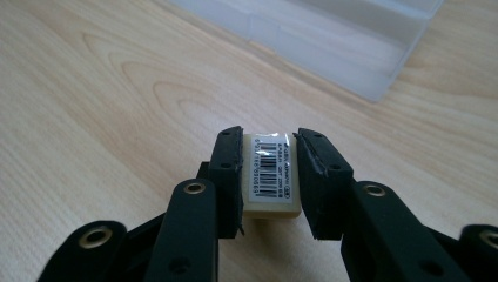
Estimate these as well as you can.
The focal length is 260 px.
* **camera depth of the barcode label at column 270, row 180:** 9.2 cm.
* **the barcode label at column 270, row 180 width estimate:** 1.4 cm.
